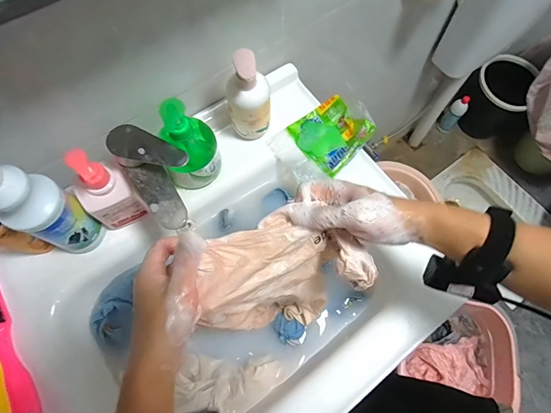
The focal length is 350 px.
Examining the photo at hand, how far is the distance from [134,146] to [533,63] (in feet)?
5.035

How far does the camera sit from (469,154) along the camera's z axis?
1490mm

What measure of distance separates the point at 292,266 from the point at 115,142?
0.255 m

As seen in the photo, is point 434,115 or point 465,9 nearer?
point 465,9

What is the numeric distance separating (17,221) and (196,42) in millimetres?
328

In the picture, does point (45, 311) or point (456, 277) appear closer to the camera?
point (456, 277)

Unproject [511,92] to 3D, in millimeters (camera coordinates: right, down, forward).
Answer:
(1005, -485, 1463)

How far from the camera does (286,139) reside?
588 millimetres

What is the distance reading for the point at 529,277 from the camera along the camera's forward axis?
289 millimetres

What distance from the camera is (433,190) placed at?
1176mm

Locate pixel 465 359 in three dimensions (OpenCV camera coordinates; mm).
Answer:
(560, 451, 1023)

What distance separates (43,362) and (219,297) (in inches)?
12.33

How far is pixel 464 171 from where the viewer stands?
1.475 m

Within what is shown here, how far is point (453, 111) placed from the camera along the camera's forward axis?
56.97 inches

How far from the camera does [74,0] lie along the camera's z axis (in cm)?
45.4

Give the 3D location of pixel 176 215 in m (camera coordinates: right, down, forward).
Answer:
(-0.117, 0.011, 0.429)

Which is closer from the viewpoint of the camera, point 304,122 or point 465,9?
point 304,122

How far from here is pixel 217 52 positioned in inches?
20.94

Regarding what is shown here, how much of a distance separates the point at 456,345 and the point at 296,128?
895 millimetres

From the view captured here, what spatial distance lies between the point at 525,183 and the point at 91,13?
1.626m

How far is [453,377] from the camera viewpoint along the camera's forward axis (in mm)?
1006

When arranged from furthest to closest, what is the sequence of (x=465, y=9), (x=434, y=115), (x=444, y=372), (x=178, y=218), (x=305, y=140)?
(x=434, y=115), (x=444, y=372), (x=465, y=9), (x=305, y=140), (x=178, y=218)

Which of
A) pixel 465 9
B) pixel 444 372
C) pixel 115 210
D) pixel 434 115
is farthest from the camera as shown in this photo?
pixel 434 115
